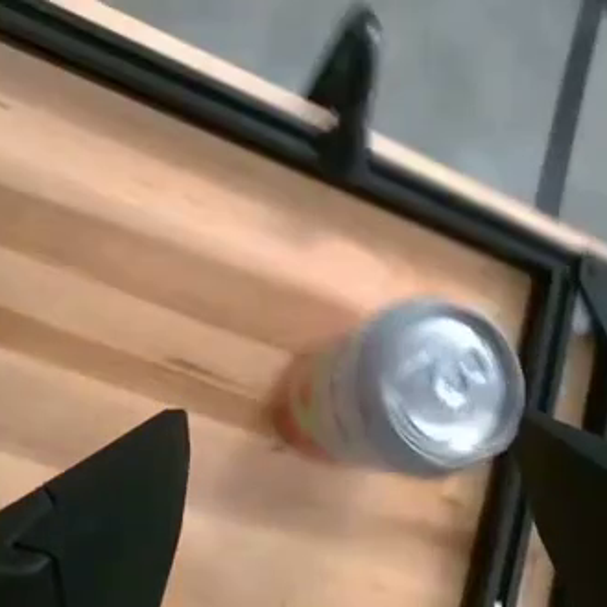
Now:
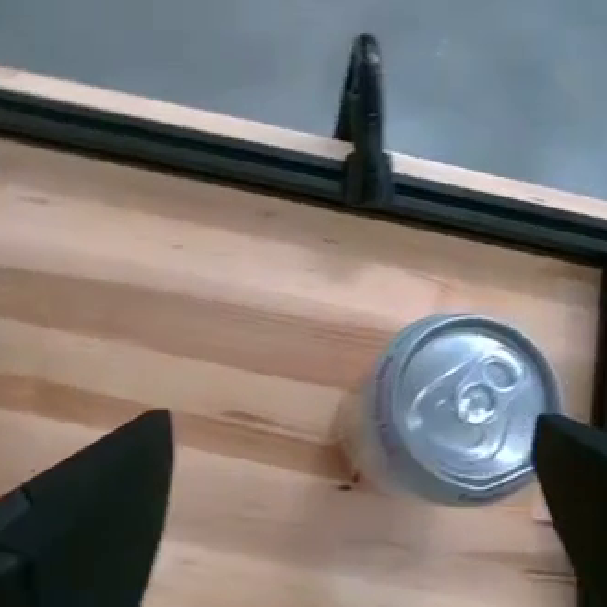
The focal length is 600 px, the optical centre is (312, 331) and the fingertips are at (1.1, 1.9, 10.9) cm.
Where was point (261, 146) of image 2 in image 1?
[247, 97]
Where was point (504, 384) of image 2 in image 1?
[477, 374]
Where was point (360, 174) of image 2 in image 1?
[340, 146]
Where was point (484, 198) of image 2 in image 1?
[446, 192]
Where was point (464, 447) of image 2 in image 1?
[436, 425]
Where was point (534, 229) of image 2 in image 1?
[485, 231]
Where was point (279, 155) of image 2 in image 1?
[262, 110]
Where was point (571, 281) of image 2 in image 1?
[505, 283]
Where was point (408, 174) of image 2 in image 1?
[382, 154]
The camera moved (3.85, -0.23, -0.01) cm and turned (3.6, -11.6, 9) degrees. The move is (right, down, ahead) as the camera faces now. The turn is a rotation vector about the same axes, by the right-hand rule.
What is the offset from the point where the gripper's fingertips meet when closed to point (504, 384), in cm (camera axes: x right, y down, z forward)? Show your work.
In image 1: (477, 374)
Lens distortion: small
Corrected for the turn = (477, 374) rotated by (-3.6, 11.6, -9) degrees = (627, 378)
Parallax in x = 627 − 504 = 123 px
Pixels from centre = 627 − 312 = 315 px
Depth = (focal length × move right − pixels from centre × move ahead) ÷ parallax = (600 × 3.85 − 315 × (-0.01)) ÷ 123 = (2310 − (-3.15)) ÷ 123 = 2313.15 ÷ 123 = 18.8 cm
Right of the camera = (x − centre x) × depth ÷ focal length = (504 − 312) × 18.8 ÷ 600 = 6.0 cm
Down from the camera = (y − centre y) × depth ÷ focal length = (384 − 331) × 18.8 ÷ 600 = 1.7 cm
From the fingertips = (right, down, depth) − fingertips = (6.0, 1.7, 18.8) − (1.1, 1.9, 10.9) = (4.9, -0.2, 7.9) cm
Between the fingers? no
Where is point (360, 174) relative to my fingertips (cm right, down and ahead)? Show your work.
In image 1: (340, 146)
Lens distortion: small
Corrected for the turn = (340, 146) rotated by (-3.6, 11.6, -9) degrees = (435, 171)
Parallax in x = 435 − 360 = 75 px
Pixels from centre = 435 − 312 = 123 px
Depth = (focal length × move right − pixels from centre × move ahead) ÷ parallax = (600 × 3.85 − 123 × (-0.01)) ÷ 75 = (2310 − (-1.23)) ÷ 75 = 2311.23 ÷ 75 = 30.8 cm
Right of the camera = (x − centre x) × depth ÷ focal length = (360 − 312) × 30.8 ÷ 600 = 2.5 cm
Down from the camera = (y − centre y) × depth ÷ focal length = (174 − 331) × 30.8 ÷ 600 = -8.1 cm
From the fingertips = (right, down, depth) − fingertips = (2.5, -8.1, 30.8) − (1.1, 1.9, 10.9) = (1.4, -10.0, 19.9) cm
Between the fingers? no
